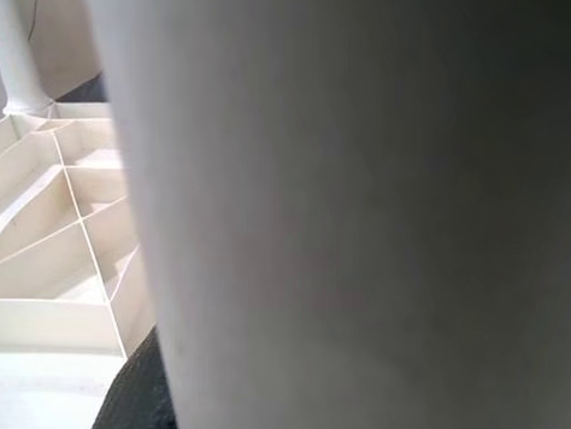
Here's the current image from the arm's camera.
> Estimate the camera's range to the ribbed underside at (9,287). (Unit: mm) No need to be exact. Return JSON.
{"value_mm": 304}
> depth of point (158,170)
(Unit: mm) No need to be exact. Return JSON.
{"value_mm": 54}
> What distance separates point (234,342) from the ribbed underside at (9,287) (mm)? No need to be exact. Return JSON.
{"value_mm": 299}
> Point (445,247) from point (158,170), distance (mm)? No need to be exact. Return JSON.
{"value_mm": 31}
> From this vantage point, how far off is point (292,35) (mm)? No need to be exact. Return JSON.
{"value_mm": 42}
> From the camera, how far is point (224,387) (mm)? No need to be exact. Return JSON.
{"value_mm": 61}
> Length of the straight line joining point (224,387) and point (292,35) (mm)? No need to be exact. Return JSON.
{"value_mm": 42}
